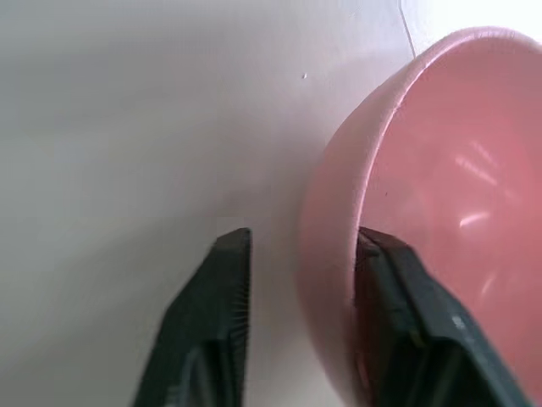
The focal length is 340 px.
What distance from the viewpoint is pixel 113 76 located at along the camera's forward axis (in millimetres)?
100

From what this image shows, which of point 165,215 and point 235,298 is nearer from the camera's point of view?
point 235,298

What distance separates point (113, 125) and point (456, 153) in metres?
0.138

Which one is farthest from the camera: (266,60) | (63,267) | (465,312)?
(266,60)

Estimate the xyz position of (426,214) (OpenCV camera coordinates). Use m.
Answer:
(0.071, 0.005, 0.147)

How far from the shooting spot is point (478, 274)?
15.3cm

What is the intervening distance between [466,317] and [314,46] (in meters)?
0.119

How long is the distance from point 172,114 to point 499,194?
0.481ft

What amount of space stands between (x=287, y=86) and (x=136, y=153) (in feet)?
0.211

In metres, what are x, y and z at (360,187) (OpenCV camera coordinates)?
(0.020, -0.003, 0.072)

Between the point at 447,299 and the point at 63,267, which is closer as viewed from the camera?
the point at 447,299

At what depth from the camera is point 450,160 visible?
146mm

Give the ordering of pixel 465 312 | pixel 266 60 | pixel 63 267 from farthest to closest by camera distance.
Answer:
pixel 266 60 → pixel 63 267 → pixel 465 312

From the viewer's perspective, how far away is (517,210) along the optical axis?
0.151m

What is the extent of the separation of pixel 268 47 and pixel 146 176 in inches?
2.75

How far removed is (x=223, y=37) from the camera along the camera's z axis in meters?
0.120

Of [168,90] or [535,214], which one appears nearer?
[168,90]

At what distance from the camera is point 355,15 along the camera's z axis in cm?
15.4

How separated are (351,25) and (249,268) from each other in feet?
0.427

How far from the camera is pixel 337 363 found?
0.076 metres

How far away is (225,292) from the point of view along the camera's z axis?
67 mm

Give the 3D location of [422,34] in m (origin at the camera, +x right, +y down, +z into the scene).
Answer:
(0.083, -0.091, 0.176)

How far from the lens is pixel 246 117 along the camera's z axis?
12.1 centimetres
